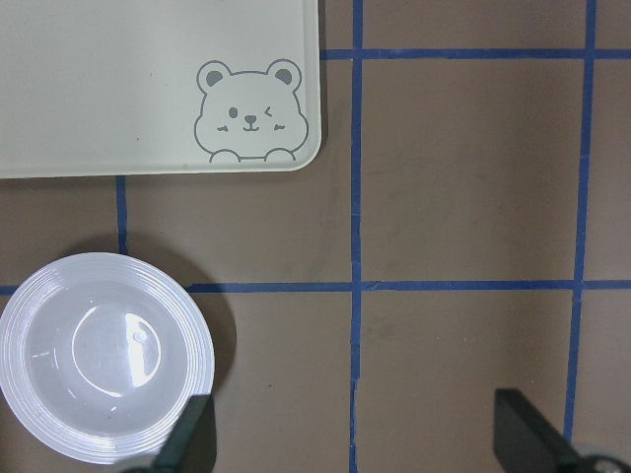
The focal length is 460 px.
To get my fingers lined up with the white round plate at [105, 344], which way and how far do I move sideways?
I'd say 237 mm left.
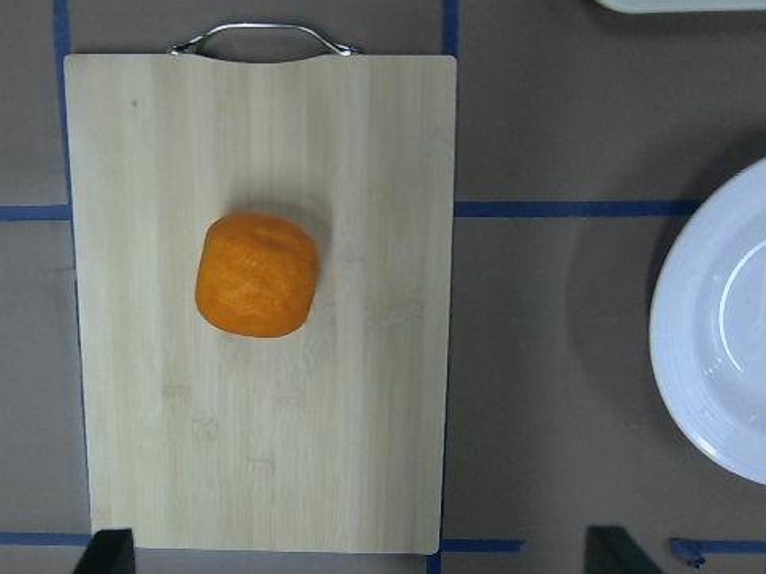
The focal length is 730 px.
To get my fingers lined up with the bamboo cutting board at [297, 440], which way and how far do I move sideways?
I'd say 12 mm left.
